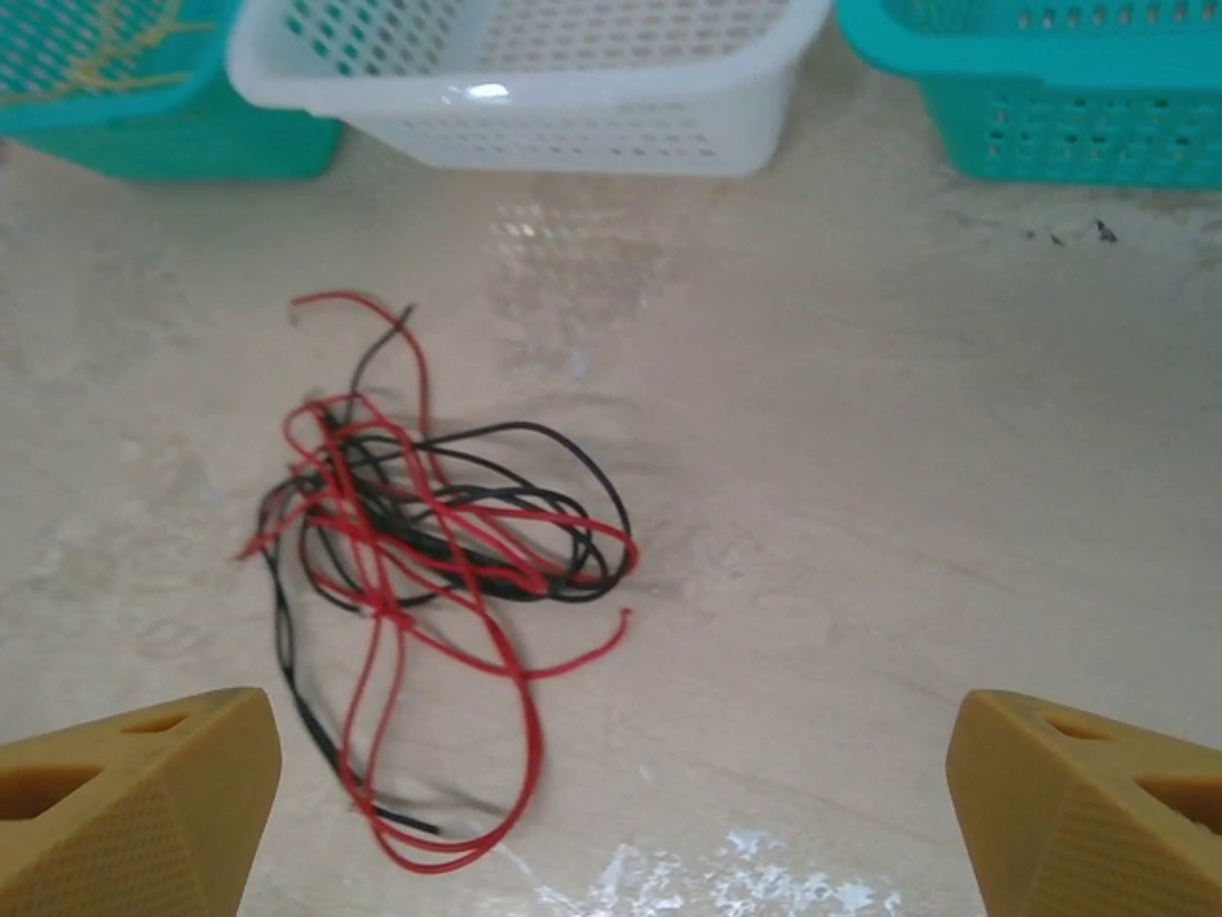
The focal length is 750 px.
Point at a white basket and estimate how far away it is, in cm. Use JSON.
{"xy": [673, 86], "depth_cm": 24.1}
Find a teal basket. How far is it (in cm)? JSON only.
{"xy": [1054, 90], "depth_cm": 20.0}
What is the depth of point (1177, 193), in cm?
27.6
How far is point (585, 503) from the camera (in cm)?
32.6
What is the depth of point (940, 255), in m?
0.302
